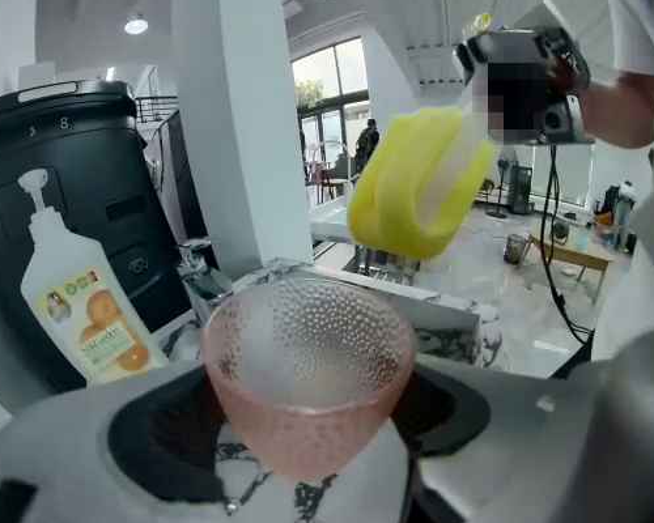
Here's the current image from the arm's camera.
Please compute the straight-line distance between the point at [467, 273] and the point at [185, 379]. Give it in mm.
It's about 2232 millimetres.
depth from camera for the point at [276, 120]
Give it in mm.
Maybe 391 millimetres.
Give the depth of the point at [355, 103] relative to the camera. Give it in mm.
Its depth is about 4167 millimetres.
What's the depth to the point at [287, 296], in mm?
103 millimetres, roughly.
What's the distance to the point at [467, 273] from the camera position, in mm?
The camera is 1768 millimetres from the point at [467, 273].
